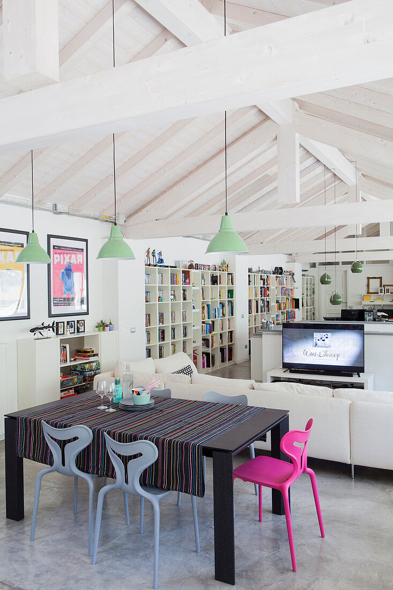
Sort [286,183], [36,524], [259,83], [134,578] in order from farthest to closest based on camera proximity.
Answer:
[286,183], [36,524], [134,578], [259,83]

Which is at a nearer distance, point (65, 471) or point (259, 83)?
point (259, 83)

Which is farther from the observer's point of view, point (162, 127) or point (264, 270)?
point (264, 270)

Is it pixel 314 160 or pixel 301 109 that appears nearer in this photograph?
pixel 301 109

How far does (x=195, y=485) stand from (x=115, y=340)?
4237 mm

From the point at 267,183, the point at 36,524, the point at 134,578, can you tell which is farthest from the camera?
the point at 267,183

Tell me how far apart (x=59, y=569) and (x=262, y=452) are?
7.94 feet

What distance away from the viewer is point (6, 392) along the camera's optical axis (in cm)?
528

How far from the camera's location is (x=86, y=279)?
670 centimetres

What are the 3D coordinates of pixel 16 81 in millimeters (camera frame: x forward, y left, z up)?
(2203, 882, 1049)

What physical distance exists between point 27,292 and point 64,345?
0.88 meters

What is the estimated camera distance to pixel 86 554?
283 centimetres

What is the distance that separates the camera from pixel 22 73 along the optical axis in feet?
7.00

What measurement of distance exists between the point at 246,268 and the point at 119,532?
26.3 ft

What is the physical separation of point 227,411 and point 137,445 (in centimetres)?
99

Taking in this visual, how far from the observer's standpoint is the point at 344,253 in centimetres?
1159

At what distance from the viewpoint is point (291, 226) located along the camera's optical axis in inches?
232

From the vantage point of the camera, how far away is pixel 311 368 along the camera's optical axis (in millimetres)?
6422

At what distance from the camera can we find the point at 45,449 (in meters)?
3.14

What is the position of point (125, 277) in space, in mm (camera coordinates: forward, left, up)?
(6961, 1098, 279)

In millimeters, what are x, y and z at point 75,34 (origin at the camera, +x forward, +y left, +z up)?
(3875, 1047, 2248)

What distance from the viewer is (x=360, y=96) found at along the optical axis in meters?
4.10

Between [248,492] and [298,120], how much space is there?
4205 millimetres
